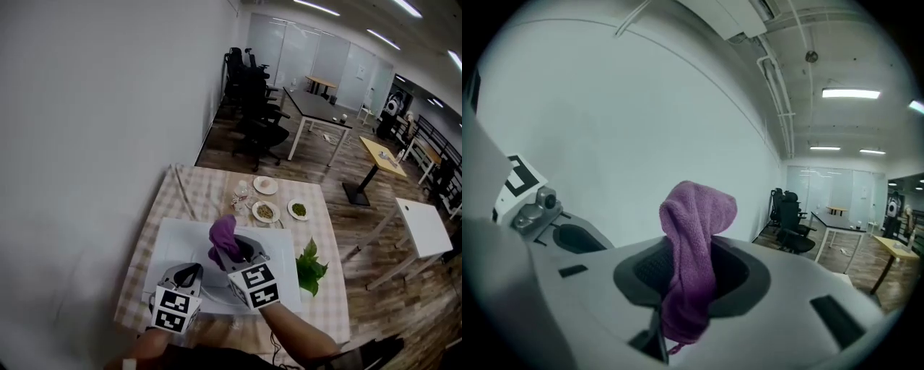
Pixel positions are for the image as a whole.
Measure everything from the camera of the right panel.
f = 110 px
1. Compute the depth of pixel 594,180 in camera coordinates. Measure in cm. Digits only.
36.3
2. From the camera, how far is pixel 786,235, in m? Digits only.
1.199
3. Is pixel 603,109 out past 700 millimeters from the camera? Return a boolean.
false
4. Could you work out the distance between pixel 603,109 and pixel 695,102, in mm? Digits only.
607
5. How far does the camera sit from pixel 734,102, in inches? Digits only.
42.6
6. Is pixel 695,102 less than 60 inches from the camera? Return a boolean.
true
